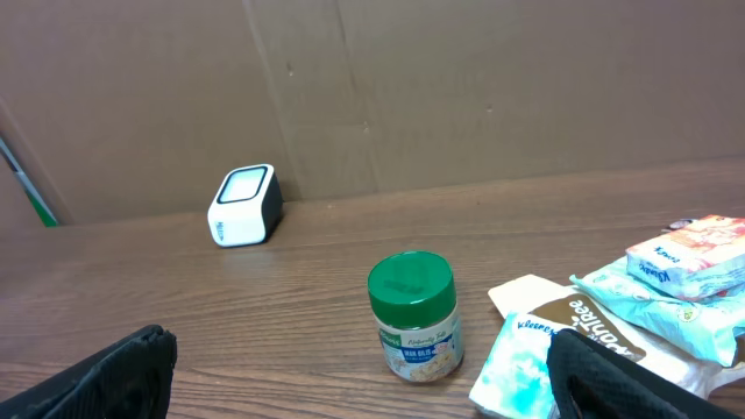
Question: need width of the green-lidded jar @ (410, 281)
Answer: 6.0cm wide.

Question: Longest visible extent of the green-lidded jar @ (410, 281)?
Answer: It's 9.9cm long.

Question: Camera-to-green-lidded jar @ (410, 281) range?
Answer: Depth: 28.0cm.

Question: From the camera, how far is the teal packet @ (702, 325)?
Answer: The teal packet @ (702, 325) sits about 21.7cm away.

